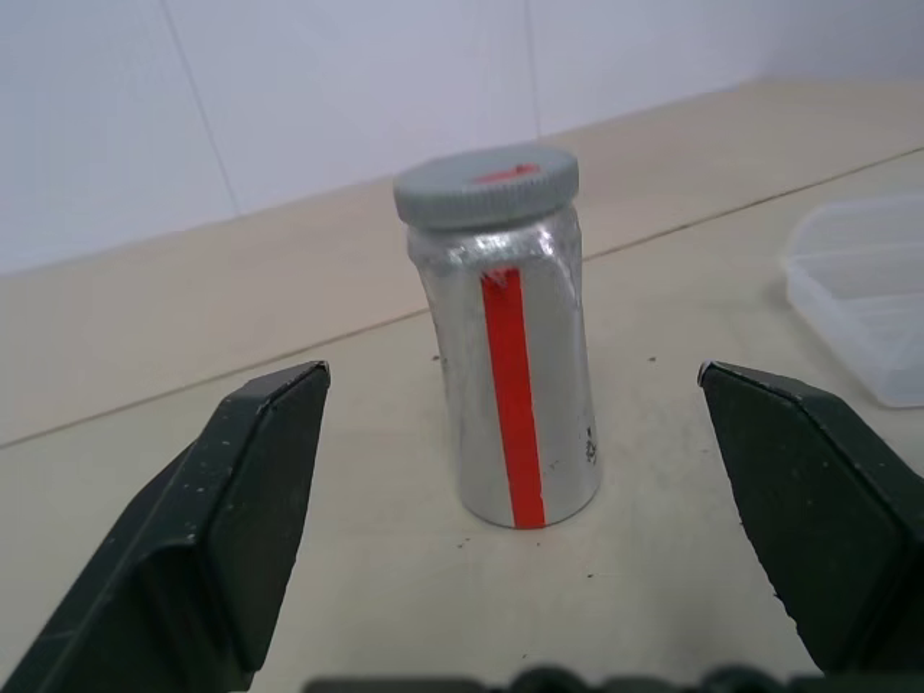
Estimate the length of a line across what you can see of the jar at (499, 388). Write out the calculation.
True size: about 11.9 cm
Edges: (484, 150), (509, 526)
Size in pixels = sqrt((509 - 484)^2 + (526 - 150)^2) = 377 px
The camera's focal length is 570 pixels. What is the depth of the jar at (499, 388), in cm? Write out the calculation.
Distance from the camera = focal length * true size / size in pixels = 570 * 11.9 / 377 = 18.0 cm
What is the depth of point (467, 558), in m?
0.177
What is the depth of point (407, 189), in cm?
15.8
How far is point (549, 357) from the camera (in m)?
0.165
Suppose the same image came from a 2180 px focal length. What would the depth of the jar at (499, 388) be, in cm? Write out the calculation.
Distance from the camera = focal length * true size / size in pixels = 2180 * 11.9 / 377 = 68.8 cm
